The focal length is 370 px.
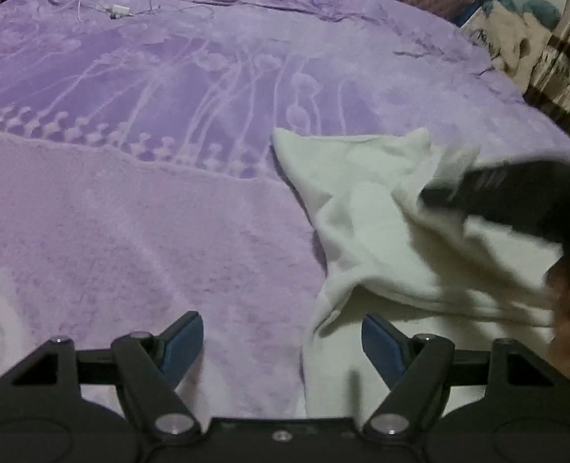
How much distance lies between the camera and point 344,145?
0.38 meters

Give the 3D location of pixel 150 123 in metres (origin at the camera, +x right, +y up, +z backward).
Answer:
(-0.129, 0.104, -0.330)

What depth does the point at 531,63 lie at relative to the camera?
57.85 inches

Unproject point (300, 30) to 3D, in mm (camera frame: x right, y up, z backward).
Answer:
(39, 500, -831)

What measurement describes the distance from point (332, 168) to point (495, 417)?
0.29 meters

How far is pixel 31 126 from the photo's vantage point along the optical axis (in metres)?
0.28

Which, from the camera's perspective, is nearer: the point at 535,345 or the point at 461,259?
the point at 535,345

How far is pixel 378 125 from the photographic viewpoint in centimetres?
45.7

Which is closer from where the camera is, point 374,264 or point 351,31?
point 374,264

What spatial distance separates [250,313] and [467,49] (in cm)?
158.3

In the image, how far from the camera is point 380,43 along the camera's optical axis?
103.5 cm

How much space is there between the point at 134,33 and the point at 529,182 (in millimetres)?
614

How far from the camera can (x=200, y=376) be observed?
163 mm

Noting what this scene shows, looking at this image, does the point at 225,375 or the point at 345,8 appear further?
the point at 345,8

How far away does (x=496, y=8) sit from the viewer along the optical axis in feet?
5.20

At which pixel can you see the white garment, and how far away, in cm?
[374,225], 27.8 cm

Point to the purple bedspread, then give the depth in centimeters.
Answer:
(128, 131), 31.0 centimeters

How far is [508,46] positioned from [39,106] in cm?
206.7

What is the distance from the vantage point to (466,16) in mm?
1516
